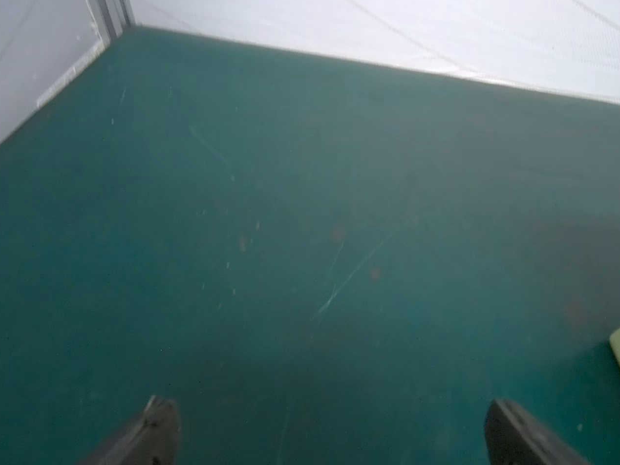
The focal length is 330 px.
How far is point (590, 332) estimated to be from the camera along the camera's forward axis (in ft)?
0.602

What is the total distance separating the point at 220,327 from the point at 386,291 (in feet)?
0.312

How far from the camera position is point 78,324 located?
172 millimetres

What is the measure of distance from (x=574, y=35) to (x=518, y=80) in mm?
63

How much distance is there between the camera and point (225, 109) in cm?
29.3

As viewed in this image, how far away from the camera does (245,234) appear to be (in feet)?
0.699

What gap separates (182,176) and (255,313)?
0.115m

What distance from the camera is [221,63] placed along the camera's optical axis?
349 millimetres

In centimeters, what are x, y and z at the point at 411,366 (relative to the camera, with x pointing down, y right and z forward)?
(6.5, 5.3, 16.7)

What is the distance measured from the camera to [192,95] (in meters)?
0.304

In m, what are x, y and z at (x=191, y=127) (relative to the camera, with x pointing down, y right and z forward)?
(-0.079, -0.094, 0.273)

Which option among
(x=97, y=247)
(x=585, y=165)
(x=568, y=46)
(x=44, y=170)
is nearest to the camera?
(x=97, y=247)

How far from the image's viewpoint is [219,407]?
0.152 metres

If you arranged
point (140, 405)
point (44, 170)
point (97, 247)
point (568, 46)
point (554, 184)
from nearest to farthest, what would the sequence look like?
1. point (140, 405)
2. point (97, 247)
3. point (44, 170)
4. point (554, 184)
5. point (568, 46)

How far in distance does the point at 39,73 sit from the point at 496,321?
0.421 m

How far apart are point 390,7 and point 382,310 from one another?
31.3 centimetres

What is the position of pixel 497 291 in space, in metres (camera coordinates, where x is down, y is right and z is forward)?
(0.035, 0.117, 0.197)

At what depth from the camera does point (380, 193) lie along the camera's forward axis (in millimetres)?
245

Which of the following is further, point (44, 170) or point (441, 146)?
point (441, 146)

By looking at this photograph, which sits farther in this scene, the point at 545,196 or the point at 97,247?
the point at 545,196

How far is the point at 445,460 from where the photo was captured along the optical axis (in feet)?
0.467

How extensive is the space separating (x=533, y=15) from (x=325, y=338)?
1.271 feet

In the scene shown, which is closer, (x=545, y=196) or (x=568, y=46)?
(x=545, y=196)
